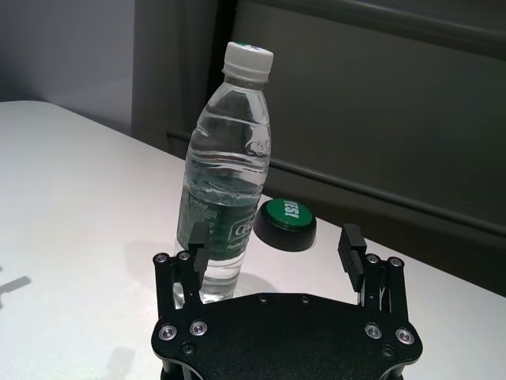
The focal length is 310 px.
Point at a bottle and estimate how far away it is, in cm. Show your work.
Pixel: (225, 182)
Opposite edges: (185, 165), (265, 181)
Size in pixels = √((265 - 185)² + (181 - 165)²) = 82 px
Actual size ≈ 6.3 cm
Depth = focal length · actual size / size in pixels = 310 · 6.3 / 82 = 23.8 cm
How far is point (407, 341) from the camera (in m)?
0.101
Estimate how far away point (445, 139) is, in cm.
82.4
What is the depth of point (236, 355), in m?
0.095
